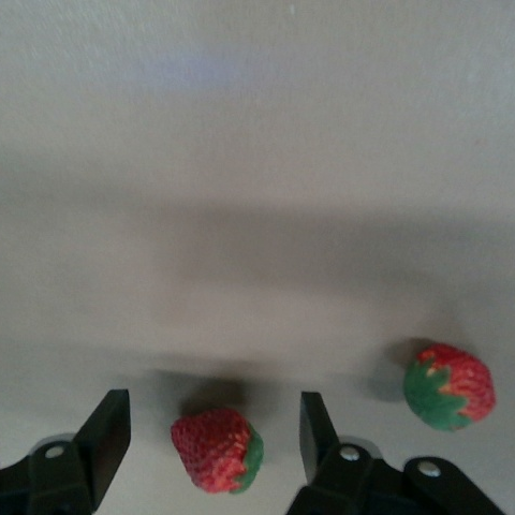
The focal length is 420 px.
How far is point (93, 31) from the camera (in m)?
0.137
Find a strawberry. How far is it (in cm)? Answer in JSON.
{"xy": [219, 447], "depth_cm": 15.6}
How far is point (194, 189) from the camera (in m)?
0.153
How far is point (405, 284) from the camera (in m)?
0.163
